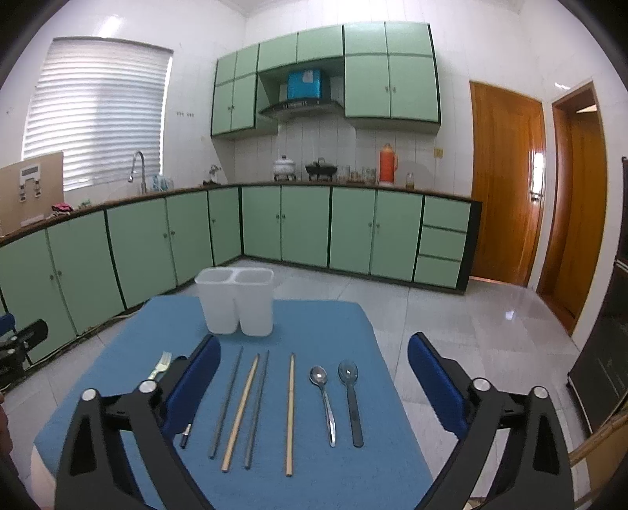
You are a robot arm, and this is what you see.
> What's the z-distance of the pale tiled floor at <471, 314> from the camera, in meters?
About 1.447 meters.
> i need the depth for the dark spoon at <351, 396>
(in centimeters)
The camera is 32.7 centimeters from the dark spoon at <351, 396>.
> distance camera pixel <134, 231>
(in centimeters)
Depth: 124.9 centimeters.
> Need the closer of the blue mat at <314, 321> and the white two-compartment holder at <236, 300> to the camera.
Going with the white two-compartment holder.
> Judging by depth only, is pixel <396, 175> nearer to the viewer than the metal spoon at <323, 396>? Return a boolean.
false
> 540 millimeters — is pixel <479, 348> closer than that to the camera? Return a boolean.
false
